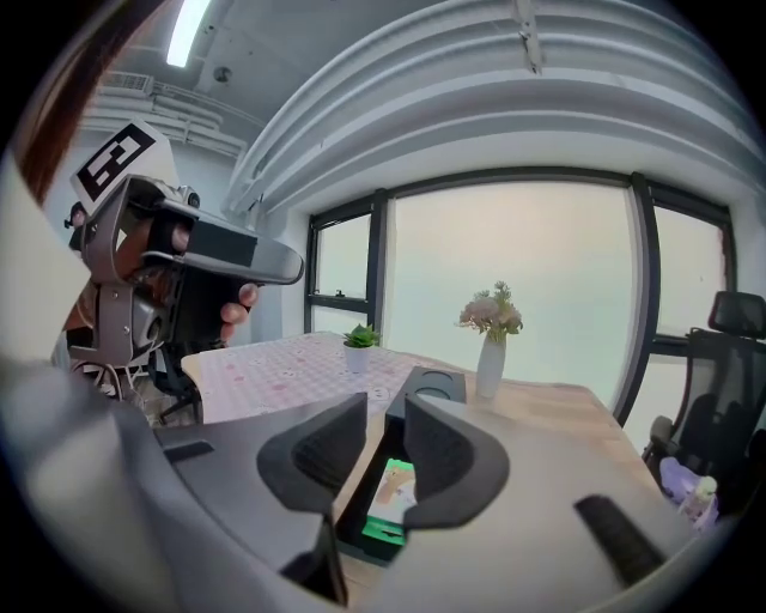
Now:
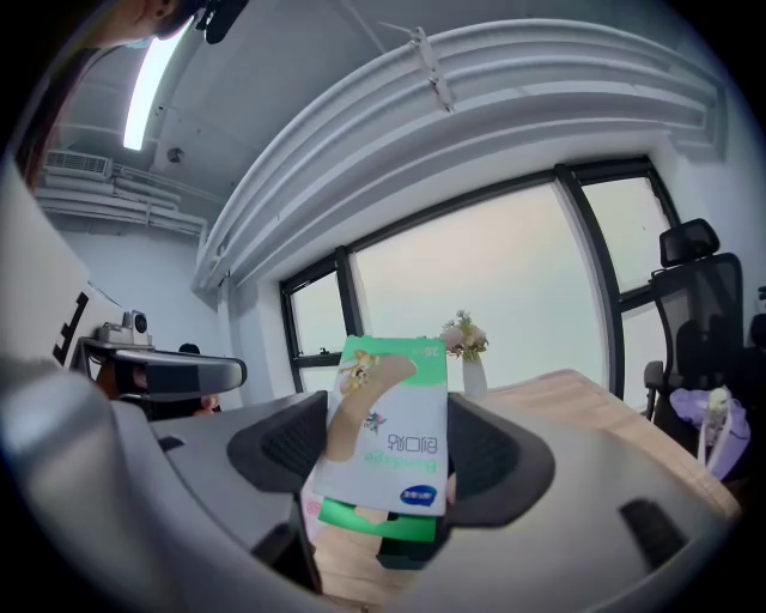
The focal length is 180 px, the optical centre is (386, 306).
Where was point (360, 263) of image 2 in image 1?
[398, 212]
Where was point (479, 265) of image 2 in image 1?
[525, 247]
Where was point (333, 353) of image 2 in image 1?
[348, 298]
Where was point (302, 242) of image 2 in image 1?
[341, 176]
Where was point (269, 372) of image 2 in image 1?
[282, 305]
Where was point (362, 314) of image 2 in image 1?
[387, 266]
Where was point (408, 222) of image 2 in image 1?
[461, 179]
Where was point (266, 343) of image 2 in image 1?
hidden
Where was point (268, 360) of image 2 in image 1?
[283, 292]
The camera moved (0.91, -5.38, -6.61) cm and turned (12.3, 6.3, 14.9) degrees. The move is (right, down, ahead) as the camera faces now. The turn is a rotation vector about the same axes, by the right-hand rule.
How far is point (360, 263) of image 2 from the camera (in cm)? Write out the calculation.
Same point in image 1: (398, 212)
Lens distortion: small
With the camera's turn undone = (398, 212) rotated by (-12.3, -6.3, -14.9) degrees = (360, 259)
Disparity in y = 259 − 263 = -4 px, too small to triangulate
Depth ≈ 146.3 cm
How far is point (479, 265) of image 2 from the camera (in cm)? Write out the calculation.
Same point in image 1: (525, 247)
Lens distortion: too large to triangulate
Depth ≈ 103.5 cm
